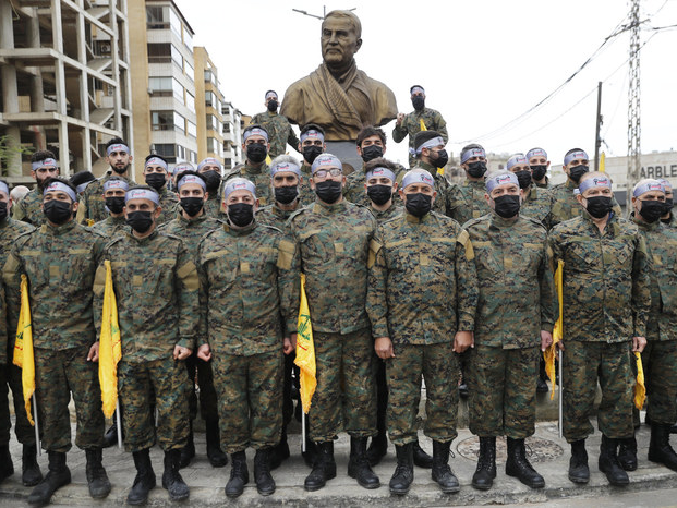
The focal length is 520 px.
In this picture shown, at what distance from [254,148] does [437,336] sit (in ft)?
10.1

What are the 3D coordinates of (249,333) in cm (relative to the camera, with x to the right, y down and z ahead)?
(-72, 64, 420)

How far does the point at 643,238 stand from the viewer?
468 cm

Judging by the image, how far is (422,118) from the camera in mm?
7980

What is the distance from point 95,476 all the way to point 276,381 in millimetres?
1769

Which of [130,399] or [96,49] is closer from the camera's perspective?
[130,399]

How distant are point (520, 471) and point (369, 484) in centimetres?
130

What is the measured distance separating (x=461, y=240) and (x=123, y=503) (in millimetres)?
3532

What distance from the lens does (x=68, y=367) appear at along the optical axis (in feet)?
14.2

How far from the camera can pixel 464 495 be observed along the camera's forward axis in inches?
168

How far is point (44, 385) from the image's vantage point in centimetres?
431

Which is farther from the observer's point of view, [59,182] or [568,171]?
[568,171]

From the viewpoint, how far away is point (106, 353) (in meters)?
4.19

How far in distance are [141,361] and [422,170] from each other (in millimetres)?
2803

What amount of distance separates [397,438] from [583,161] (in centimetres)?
411

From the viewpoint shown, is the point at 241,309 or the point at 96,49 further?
the point at 96,49

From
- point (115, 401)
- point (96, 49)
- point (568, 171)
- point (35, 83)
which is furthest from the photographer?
point (96, 49)

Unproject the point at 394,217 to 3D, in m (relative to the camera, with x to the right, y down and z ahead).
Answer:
(0.49, -0.32, 4.62)

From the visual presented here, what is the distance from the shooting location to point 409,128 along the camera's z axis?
26.7 feet

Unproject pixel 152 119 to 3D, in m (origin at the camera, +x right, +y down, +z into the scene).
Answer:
(-14.02, -10.12, 38.82)

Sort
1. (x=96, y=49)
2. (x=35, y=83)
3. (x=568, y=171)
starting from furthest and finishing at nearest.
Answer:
1. (x=96, y=49)
2. (x=35, y=83)
3. (x=568, y=171)

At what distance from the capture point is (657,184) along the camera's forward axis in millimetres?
4778

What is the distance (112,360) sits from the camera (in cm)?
420
